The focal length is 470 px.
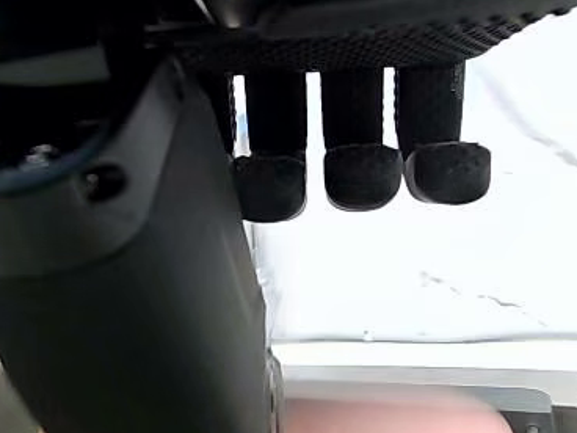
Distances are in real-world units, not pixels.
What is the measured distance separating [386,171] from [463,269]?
1.069ft

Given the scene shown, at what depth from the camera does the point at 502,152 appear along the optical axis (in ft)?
1.34

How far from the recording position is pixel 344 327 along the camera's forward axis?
0.47m

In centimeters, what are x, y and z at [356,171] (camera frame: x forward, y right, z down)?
(12.9, 1.9, -1.2)

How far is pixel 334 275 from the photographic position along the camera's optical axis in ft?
1.57

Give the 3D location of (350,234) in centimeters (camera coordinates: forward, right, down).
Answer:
(47.3, 6.2, 1.8)

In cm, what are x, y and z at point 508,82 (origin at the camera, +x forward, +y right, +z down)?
(40.5, 19.3, -11.8)

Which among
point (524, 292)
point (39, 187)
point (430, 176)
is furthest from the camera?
point (524, 292)

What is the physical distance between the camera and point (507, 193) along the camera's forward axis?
40.5 centimetres

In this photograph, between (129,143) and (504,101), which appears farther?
(504,101)

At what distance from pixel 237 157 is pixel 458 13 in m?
0.08

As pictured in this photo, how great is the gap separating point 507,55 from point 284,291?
12.27 inches

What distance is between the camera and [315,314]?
1.603 feet

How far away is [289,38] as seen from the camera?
0.07 m

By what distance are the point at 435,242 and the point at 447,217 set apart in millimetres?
26

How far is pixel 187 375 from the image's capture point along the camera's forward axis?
0.212 feet

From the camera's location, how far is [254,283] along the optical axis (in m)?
0.08

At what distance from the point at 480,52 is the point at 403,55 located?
17mm

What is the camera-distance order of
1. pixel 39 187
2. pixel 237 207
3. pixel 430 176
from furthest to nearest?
pixel 430 176
pixel 237 207
pixel 39 187

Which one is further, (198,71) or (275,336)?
(275,336)

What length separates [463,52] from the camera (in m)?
0.10

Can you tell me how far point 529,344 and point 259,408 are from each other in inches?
15.21

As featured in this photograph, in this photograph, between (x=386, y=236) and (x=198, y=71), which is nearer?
(x=198, y=71)
